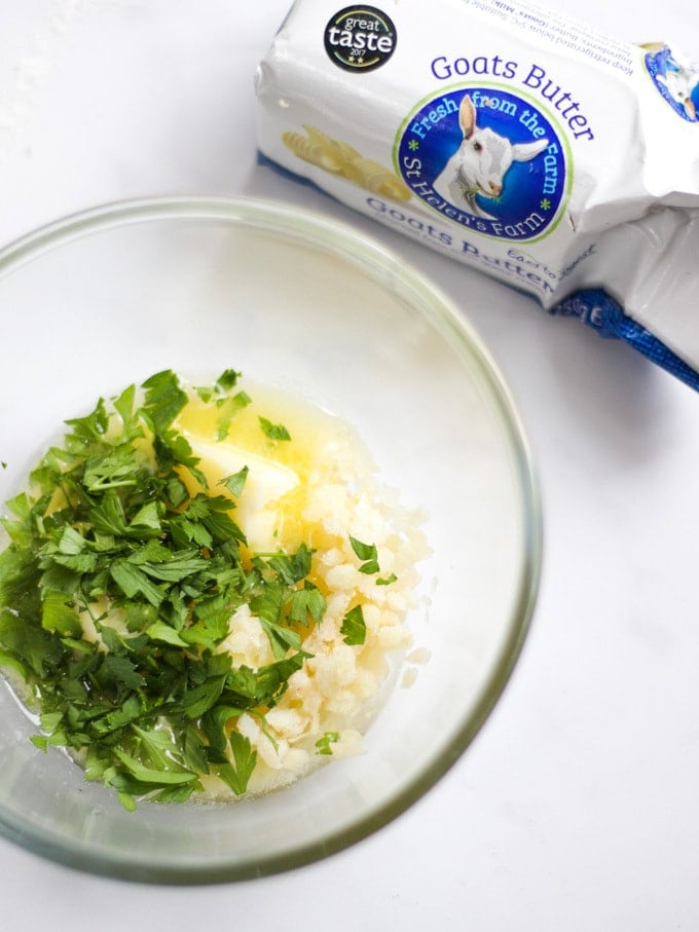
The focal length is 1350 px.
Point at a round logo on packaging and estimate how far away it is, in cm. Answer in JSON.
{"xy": [485, 161], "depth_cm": 38.9}
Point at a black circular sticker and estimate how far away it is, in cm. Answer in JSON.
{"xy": [360, 38], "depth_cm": 39.1}
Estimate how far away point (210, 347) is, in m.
0.428
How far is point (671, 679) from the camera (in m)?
0.428
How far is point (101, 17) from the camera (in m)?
0.438
